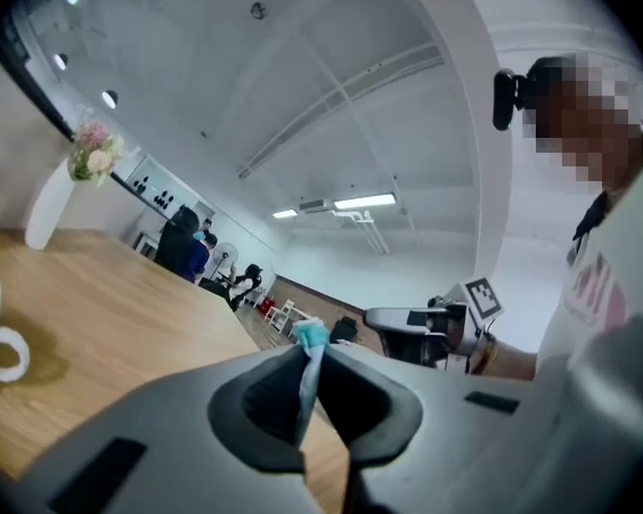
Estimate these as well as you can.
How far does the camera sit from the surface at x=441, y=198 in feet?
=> 8.1 feet
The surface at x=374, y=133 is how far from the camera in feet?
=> 7.2 feet
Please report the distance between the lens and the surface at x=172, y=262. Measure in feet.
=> 3.5 feet
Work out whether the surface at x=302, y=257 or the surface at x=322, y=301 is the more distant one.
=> the surface at x=302, y=257
